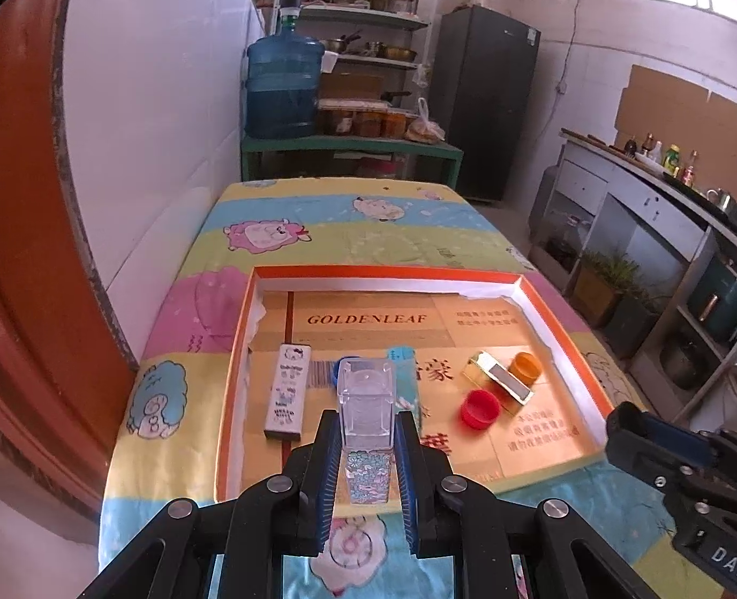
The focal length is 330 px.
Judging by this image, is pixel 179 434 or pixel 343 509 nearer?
pixel 343 509

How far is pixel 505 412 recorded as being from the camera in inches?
9.46

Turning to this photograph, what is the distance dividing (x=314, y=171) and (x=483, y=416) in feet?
5.943

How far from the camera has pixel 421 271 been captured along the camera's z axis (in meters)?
0.343

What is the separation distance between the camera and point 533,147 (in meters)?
2.071

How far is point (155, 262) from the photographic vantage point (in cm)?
29.9

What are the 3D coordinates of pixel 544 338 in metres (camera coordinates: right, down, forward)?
(0.186, 0.037, 0.313)

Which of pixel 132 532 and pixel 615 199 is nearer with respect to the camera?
pixel 132 532

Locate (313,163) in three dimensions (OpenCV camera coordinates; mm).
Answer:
(-315, -785, 1773)

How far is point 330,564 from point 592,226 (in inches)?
60.92

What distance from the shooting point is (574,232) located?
1.424 m

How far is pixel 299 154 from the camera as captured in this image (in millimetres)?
1741

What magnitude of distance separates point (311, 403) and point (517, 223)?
7.523ft

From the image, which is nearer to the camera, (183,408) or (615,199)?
(183,408)

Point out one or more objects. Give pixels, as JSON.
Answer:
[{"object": "clear rectangular box", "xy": [366, 415]}]

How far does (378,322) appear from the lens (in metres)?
0.311

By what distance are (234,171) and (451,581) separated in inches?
40.02

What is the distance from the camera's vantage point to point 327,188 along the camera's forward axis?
624mm
